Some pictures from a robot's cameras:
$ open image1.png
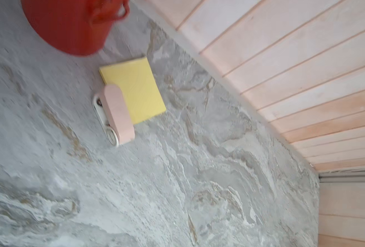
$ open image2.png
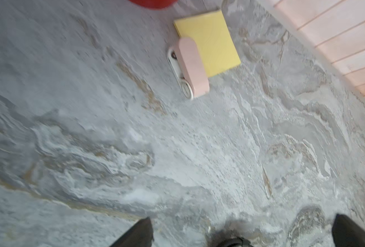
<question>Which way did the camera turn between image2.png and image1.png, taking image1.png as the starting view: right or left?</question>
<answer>left</answer>
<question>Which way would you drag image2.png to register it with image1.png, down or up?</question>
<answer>down</answer>
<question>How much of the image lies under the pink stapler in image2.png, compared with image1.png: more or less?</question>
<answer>more</answer>
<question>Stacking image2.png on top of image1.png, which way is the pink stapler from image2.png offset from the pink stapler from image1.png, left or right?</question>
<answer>right</answer>
